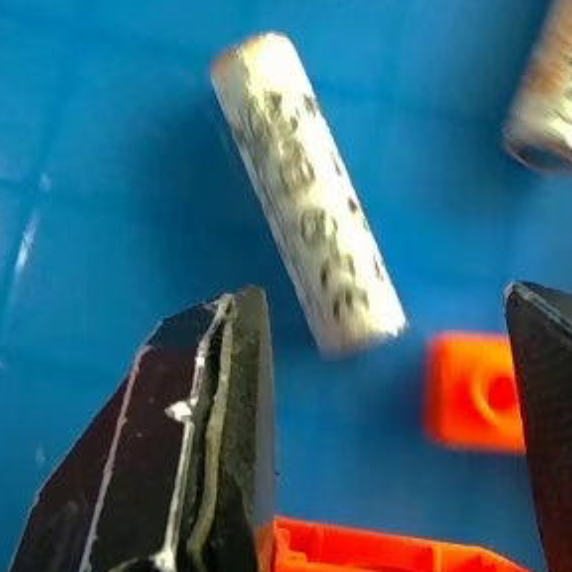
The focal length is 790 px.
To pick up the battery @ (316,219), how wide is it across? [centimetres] 1.3 centimetres, roughly.
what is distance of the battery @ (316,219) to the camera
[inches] 4.4 inches from the camera.
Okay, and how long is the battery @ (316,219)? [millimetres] That's around 47 millimetres.
